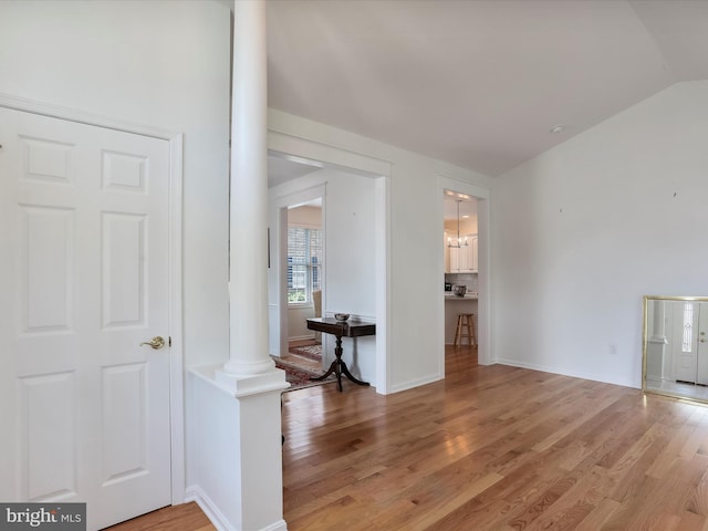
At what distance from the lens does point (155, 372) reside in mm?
2191

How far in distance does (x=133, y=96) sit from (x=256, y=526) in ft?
7.74

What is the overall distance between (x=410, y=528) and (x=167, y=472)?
1399mm

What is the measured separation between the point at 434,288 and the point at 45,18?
4173 mm

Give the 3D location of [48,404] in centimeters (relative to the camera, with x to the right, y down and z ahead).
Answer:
(-150, 68, 188)

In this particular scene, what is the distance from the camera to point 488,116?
4.07 meters

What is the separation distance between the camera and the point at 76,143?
77.8 inches

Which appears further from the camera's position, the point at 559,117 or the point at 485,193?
the point at 485,193

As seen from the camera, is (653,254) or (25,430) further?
(653,254)

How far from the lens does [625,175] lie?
4562mm

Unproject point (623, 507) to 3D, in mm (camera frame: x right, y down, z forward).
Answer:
(1517, 1361, 2158)

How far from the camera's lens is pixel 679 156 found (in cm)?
421

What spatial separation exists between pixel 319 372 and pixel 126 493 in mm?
3264

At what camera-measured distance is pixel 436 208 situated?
489 centimetres

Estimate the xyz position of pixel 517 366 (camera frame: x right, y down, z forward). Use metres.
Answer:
(2.33, 1.45, 5.48)

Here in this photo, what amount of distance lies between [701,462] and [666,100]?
12.3 ft

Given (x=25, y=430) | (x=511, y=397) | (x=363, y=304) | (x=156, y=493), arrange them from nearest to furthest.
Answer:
(x=25, y=430) < (x=156, y=493) < (x=511, y=397) < (x=363, y=304)

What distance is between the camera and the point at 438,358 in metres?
4.85

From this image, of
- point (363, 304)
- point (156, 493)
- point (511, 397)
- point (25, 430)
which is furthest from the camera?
point (363, 304)

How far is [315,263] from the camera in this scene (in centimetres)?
844

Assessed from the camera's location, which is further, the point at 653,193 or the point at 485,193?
the point at 485,193

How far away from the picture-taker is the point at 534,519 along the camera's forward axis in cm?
205

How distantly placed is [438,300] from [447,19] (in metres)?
3.10
